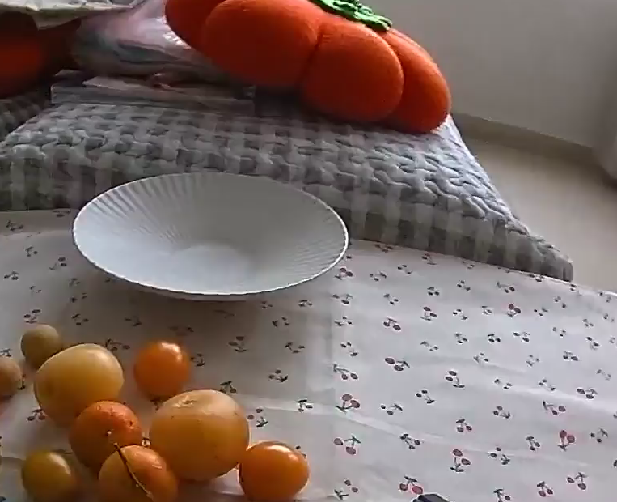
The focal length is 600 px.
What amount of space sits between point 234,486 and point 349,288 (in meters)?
0.221

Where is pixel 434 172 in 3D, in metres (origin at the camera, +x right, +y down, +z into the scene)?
(0.127, -0.081, 0.592)

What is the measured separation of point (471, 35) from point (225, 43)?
1936 millimetres

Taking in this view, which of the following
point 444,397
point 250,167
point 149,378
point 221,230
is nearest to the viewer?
point 149,378

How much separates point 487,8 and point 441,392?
7.277 feet

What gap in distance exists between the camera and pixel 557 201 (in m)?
1.975

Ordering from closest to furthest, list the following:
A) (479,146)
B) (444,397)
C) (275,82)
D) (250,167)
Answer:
(444,397)
(250,167)
(275,82)
(479,146)

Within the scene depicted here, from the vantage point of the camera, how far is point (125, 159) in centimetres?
55.2

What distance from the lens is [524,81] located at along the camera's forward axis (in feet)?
7.647

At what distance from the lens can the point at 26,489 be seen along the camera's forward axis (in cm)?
26.5

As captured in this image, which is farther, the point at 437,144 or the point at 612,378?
the point at 437,144

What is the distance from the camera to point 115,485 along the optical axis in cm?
25.1

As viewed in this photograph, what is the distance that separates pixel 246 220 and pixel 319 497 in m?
0.286

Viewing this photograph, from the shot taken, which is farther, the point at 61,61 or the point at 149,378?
the point at 61,61

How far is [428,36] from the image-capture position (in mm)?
2314

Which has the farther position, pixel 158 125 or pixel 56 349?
pixel 158 125

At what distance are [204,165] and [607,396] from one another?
1.326ft

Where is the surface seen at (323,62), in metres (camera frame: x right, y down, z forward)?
(0.021, -0.203, 0.628)

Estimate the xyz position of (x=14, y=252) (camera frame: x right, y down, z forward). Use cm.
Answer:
(-24.9, -0.5, 47.3)

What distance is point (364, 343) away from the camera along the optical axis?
0.422m

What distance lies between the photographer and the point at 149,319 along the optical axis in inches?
16.27

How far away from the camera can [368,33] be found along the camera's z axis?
0.653m

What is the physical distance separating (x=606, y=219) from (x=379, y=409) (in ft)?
6.060
